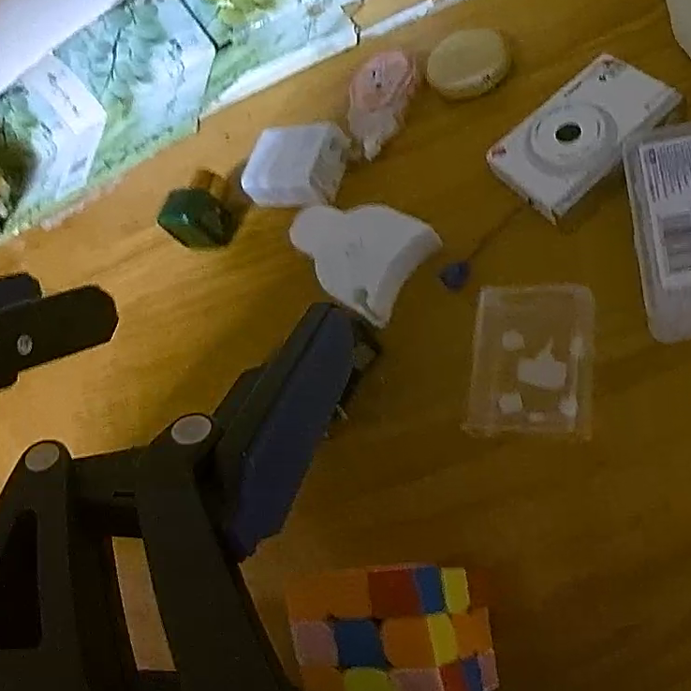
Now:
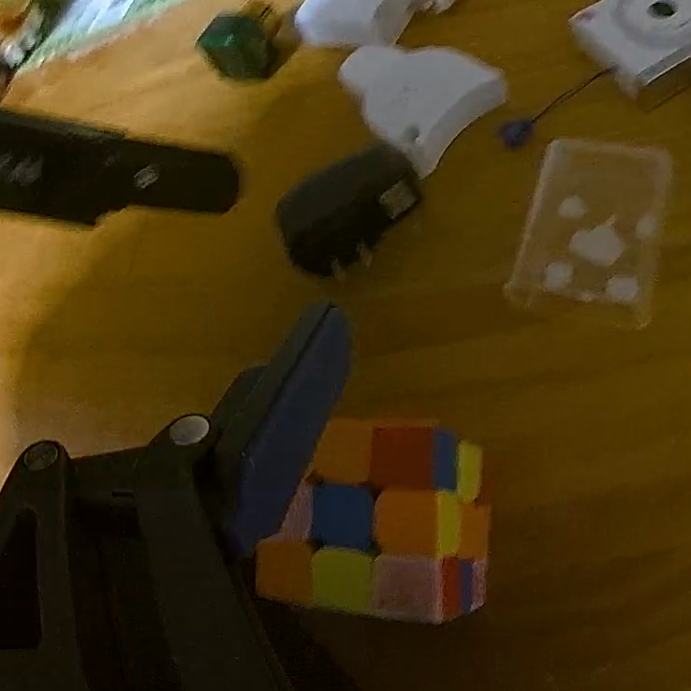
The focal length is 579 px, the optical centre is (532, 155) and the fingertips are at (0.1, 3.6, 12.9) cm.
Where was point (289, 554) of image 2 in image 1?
[325, 674]
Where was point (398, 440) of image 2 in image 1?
[389, 580]
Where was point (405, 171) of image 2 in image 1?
[363, 327]
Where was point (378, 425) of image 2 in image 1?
[371, 570]
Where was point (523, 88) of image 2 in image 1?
[454, 231]
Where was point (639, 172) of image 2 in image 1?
[564, 303]
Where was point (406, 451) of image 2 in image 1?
[397, 588]
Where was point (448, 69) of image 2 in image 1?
[383, 225]
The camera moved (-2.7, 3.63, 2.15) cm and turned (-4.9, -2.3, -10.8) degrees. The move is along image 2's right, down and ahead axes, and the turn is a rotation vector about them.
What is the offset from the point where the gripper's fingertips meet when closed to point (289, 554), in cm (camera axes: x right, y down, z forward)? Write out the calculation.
Same point in image 1: (325, 674)
Lens distortion: too large to triangulate
Depth by eye ≈ 11.4 cm
Right of the camera ≈ -6.3 cm
Down from the camera ≈ 10.4 cm
From the fingertips = (right, down, depth) - fingertips = (-6.3, 10.4, 11.4) - (0.1, 3.6, 12.9) = (-6.4, 6.8, -1.5) cm
Would the fingertips close on that exact spot? no
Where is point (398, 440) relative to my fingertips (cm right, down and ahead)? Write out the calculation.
Same point in image 1: (389, 580)
Lens distortion: too large to triangulate
Depth by eye ≈ 13.1 cm
Right of the camera ≈ -3.4 cm
Down from the camera ≈ 7.2 cm
From the fingertips = (right, down, depth) - fingertips = (-3.4, 7.2, 13.1) - (0.1, 3.6, 12.9) = (-3.5, 3.6, 0.2) cm
Would the fingertips close on that exact spot? no
